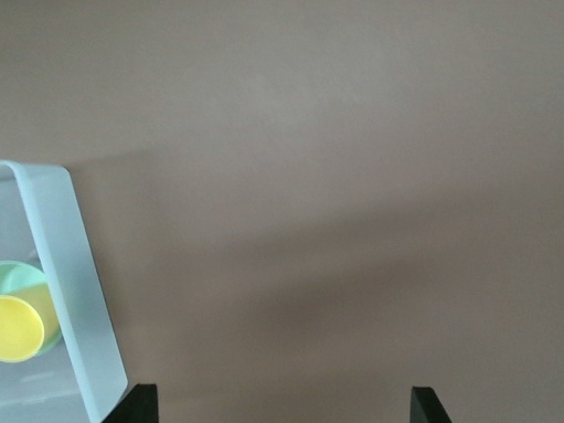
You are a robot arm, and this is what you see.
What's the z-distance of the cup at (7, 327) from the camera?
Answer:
47.6 cm
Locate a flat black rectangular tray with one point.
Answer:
not in the image
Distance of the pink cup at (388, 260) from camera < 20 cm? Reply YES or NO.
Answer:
can't see any pink cup
